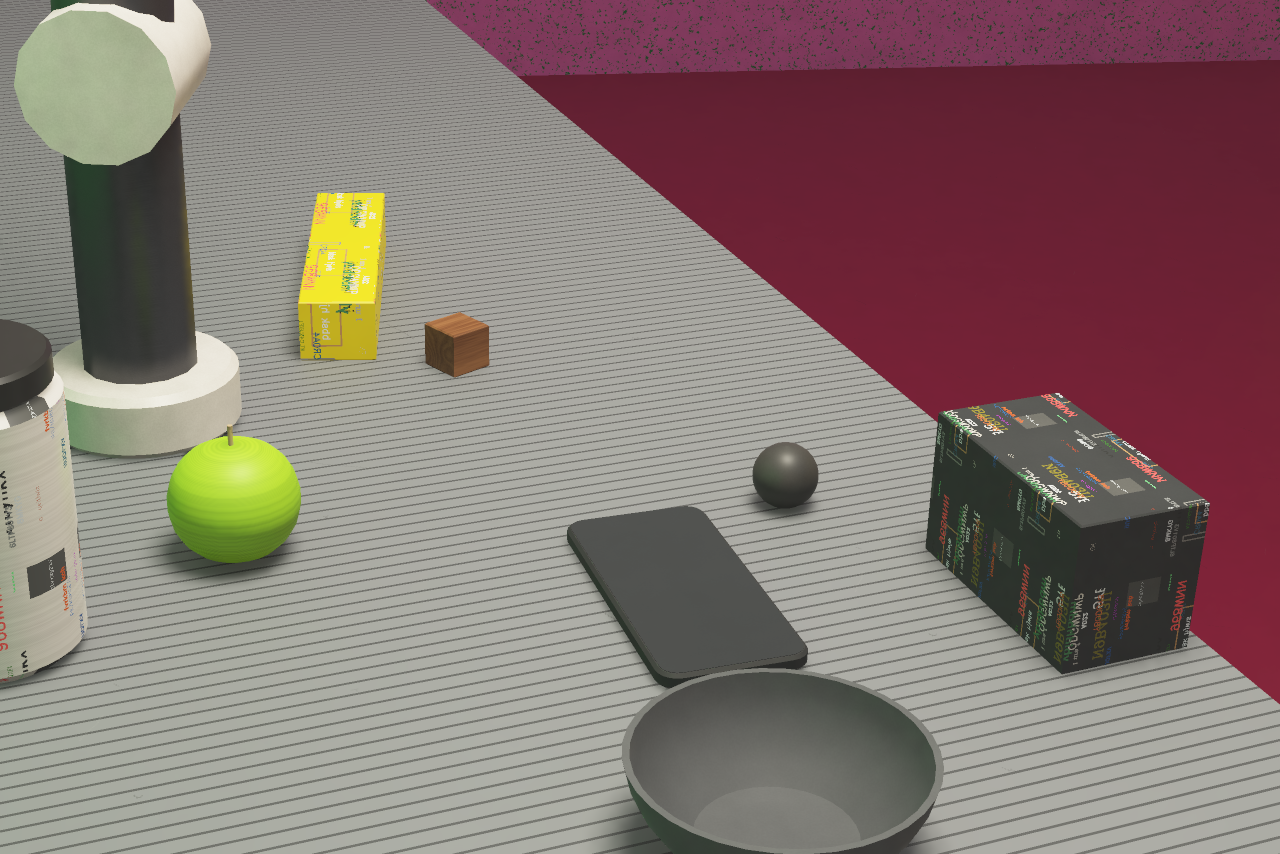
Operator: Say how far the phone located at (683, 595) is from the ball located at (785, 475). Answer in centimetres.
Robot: 11
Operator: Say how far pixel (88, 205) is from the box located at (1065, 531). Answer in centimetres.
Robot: 51
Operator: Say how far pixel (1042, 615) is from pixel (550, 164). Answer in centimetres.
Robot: 72
